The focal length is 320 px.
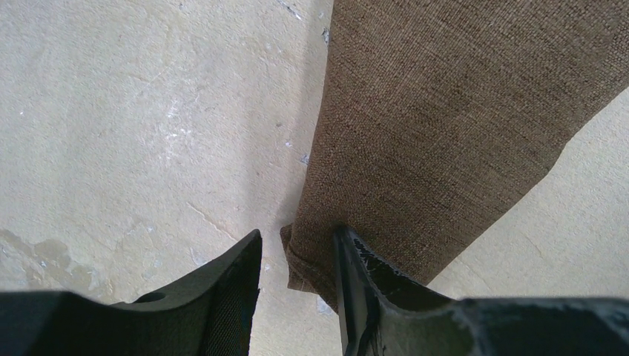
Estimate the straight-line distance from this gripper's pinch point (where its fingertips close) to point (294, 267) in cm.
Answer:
2.0

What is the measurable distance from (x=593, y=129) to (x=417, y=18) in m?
0.11

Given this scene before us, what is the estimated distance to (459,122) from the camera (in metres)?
0.11

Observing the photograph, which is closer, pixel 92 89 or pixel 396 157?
pixel 396 157

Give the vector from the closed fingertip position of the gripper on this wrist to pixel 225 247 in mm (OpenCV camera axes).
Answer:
(-42, 10, 21)

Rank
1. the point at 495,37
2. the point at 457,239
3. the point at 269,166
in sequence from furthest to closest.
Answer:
the point at 269,166
the point at 457,239
the point at 495,37

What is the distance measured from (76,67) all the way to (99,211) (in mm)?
70

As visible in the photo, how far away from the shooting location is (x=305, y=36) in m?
0.13

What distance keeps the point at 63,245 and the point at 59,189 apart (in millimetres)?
33

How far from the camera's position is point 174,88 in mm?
141

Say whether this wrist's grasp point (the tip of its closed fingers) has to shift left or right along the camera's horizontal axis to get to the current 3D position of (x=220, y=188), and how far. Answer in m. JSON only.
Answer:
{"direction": "left", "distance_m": 0.041}

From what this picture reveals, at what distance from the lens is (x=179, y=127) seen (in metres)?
0.15

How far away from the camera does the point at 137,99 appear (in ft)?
0.47

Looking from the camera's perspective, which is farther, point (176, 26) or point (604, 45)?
point (176, 26)

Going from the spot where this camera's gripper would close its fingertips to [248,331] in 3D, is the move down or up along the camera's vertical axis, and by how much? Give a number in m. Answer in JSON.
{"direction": "down", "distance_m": 0.032}

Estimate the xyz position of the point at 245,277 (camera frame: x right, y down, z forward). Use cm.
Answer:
(-2.6, 3.4, 11.3)

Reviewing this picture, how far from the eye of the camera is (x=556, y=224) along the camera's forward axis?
0.16 m

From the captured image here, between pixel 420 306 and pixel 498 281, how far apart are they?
0.447ft

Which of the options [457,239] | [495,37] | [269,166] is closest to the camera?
[495,37]

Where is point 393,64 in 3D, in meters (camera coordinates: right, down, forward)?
(0.024, -0.038, 0.103)

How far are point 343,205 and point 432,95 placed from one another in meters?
0.05

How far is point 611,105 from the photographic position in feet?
0.47

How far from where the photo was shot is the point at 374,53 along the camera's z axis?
103 mm

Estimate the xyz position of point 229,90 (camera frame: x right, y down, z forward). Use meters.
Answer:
(-0.040, -0.040, 0.141)

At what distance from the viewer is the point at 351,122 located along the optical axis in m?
0.11

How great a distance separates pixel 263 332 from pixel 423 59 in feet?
0.56

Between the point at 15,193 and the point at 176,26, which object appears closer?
the point at 176,26
